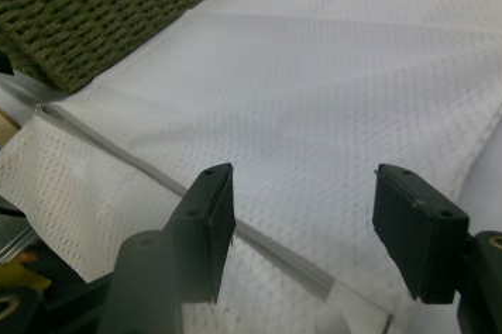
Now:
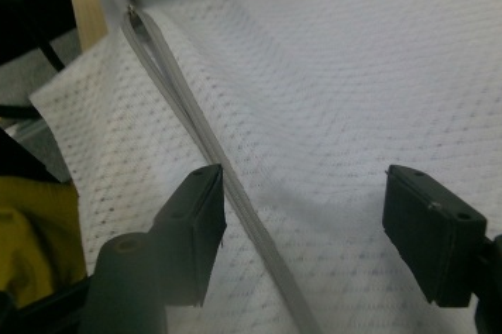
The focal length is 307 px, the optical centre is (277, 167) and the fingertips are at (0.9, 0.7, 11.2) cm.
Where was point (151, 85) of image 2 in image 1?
[71, 137]
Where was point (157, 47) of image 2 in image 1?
[68, 119]
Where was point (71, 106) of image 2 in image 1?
[7, 171]
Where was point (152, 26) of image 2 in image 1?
[60, 109]
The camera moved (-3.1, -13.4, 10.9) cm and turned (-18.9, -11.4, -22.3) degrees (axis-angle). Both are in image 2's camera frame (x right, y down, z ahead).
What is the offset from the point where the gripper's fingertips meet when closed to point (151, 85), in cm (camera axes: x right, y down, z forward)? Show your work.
In image 1: (71, 137)
Lens distortion: small
Corrected for the turn = (71, 137) rotated by (18.9, 11.4, 22.3) degrees = (175, -31)
Shift in y = -31 - 85 = -116 px
Pixels from centre = -31 - 167 = -198 px
Depth = (focal length * move down - pixels from centre * move ahead) / shift = (307 * (-13.4) - (-198) * 10.9) / (-116) = (-4113.8 - (-2158.2)) / (-116) = -1955.6 / (-116) = 16.9 cm
Right of the camera = (x - centre x) * depth / focal length = (151 - 277) * 16.9 / 307 = -6.9 cm
Down from the camera = (y - centre y) * depth / focal length = (85 - 167) * 16.9 / 307 = -4.5 cm
From the fingertips = (right, down, depth) - fingertips = (-6.9, -4.5, 16.9) - (0.9, 0.7, 11.2) = (-7.8, -5.2, 5.7) cm
Between the fingers? no
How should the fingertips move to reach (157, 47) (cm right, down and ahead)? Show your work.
In image 1: (68, 119)
Lens distortion: small
Corrected for the turn = (68, 119) rotated by (18.9, 11.4, 22.3) degrees = (177, -53)
Shift in y = -53 - 47 = -100 px
Pixels from centre = -53 - 167 = -220 px
Depth = (focal length * move down - pixels from centre * move ahead) / shift = (307 * (-13.4) - (-220) * 10.9) / (-100) = (-4113.8 - (-2398)) / (-100) = -1715.8 / (-100) = 17.2 cm
Right of the camera = (x - centre x) * depth / focal length = (157 - 277) * 17.2 / 307 = -6.7 cm
Down from the camera = (y - centre y) * depth / focal length = (47 - 167) * 17.2 / 307 = -6.7 cm
From the fingertips = (right, down, depth) - fingertips = (-6.7, -6.7, 17.2) - (0.9, 0.7, 11.2) = (-7.6, -7.4, 6.0) cm
Between the fingers? no
